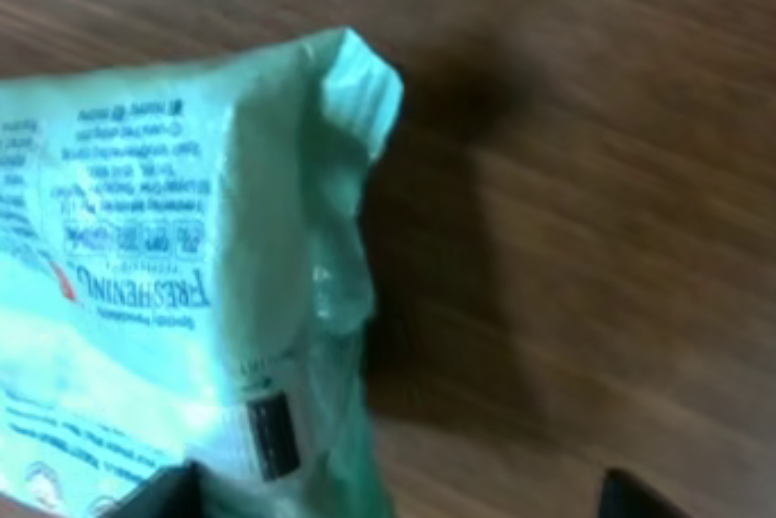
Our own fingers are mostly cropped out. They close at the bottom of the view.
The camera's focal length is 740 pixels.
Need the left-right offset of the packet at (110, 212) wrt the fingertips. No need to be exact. left: 3 centimetres
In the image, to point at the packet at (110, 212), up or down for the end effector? up
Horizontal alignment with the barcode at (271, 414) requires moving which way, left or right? left
